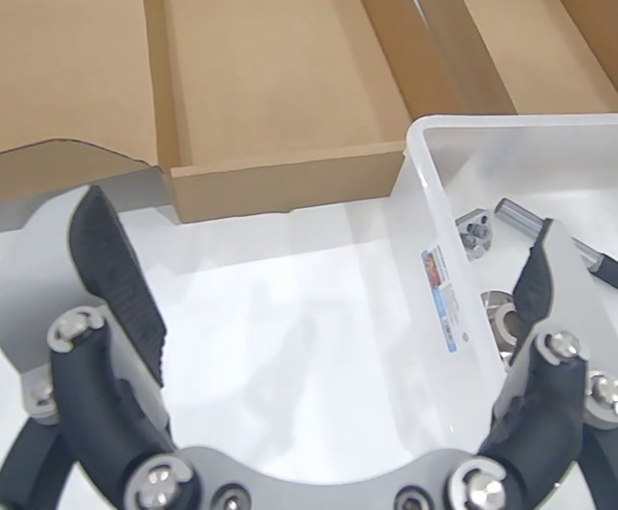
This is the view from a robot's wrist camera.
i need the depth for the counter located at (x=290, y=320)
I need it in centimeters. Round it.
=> 30cm
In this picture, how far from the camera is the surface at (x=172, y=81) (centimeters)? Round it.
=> 34cm
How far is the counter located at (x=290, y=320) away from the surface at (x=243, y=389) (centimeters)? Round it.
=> 5cm
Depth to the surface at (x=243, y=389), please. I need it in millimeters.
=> 276mm
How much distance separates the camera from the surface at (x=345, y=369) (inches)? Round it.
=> 11in
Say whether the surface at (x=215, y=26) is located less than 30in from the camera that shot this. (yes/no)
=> yes
